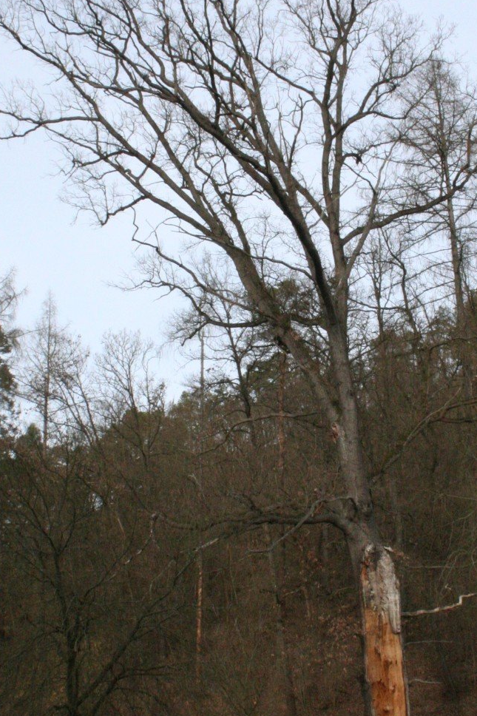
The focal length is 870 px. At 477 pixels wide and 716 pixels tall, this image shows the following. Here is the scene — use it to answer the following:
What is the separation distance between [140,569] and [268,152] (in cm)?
743

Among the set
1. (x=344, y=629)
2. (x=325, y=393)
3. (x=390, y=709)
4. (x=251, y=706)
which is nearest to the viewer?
(x=251, y=706)

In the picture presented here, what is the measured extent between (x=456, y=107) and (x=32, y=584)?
10231mm

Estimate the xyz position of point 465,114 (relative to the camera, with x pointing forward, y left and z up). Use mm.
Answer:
(13869, -3647, 3910)

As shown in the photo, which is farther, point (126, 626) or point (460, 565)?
point (460, 565)

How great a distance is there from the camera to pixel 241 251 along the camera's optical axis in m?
13.9

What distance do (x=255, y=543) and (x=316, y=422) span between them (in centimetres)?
1002

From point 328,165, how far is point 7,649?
9556mm

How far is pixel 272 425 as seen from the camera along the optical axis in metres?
23.7

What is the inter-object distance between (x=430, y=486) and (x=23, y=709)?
10.9 metres

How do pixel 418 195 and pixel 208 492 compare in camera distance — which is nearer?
pixel 418 195

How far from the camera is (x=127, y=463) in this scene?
73.5 feet

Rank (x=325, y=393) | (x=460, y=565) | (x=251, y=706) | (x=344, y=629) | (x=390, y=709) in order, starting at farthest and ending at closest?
(x=344, y=629) > (x=460, y=565) > (x=325, y=393) > (x=390, y=709) > (x=251, y=706)

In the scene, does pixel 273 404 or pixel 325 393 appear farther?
pixel 273 404

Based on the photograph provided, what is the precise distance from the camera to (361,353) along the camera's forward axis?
17262 millimetres

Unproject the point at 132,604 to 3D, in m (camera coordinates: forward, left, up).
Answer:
(12.51, 1.52, -3.56)

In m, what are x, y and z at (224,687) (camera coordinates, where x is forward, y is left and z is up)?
(9.62, 0.15, -3.67)

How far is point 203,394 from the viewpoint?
16.0 meters

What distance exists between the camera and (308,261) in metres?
13.5

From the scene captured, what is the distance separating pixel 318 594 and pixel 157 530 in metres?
8.65

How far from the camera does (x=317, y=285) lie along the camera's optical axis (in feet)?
41.7

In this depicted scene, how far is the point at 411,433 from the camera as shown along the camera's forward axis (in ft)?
41.1

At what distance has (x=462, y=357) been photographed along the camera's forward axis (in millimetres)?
14763
